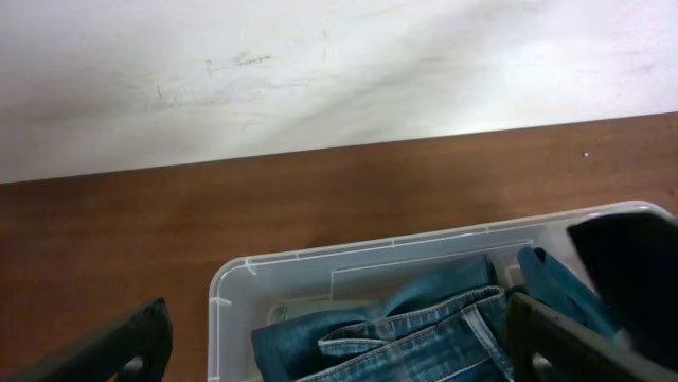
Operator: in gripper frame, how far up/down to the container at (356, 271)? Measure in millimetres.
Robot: 130 mm down
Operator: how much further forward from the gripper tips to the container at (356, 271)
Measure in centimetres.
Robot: 17.8 cm
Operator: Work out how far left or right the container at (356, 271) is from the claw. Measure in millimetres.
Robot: 16 mm to the right
